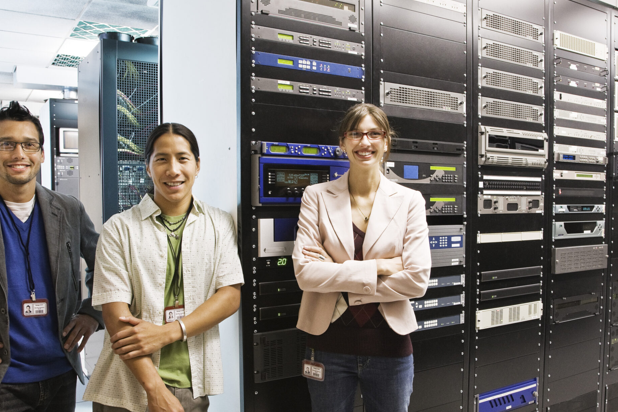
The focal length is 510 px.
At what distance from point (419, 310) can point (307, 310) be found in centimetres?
71

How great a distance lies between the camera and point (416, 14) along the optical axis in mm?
2421

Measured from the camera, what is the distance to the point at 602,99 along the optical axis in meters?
3.17

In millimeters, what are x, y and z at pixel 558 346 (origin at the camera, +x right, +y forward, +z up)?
(1479, 2894, -829)

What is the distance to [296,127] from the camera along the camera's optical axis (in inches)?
82.8

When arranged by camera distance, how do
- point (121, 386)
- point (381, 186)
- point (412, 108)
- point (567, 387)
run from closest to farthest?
1. point (121, 386)
2. point (381, 186)
3. point (412, 108)
4. point (567, 387)

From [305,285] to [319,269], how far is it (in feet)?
0.26

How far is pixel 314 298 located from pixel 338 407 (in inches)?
16.4

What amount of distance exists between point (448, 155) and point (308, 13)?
3.08ft

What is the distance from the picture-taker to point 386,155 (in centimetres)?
202

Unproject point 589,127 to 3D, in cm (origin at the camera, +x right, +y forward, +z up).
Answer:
(174, 309, 49)

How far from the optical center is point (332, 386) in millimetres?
1847

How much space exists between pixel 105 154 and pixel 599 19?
10.6ft

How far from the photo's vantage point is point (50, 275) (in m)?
1.79

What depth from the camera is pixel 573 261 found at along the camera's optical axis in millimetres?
2940

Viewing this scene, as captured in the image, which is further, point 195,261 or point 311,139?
point 311,139

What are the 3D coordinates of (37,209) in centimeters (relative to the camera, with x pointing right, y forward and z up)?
(-93, 181, -2)

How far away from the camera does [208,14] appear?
2.25m

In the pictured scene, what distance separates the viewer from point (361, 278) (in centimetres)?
173

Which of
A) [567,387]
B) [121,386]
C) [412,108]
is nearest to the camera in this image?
[121,386]

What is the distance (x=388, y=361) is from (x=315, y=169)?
2.72 ft

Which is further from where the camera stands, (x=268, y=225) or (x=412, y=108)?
(x=412, y=108)

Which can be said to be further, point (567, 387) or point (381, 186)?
point (567, 387)
